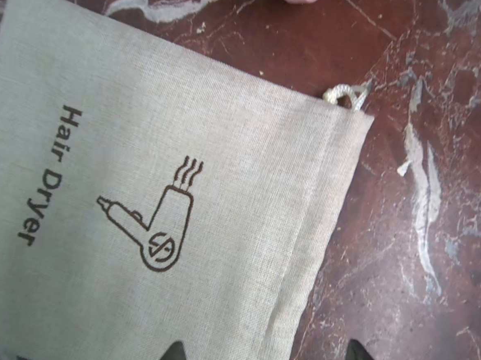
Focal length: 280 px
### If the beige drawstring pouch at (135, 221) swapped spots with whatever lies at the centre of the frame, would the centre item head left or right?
left

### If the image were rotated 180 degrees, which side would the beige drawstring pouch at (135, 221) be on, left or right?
right

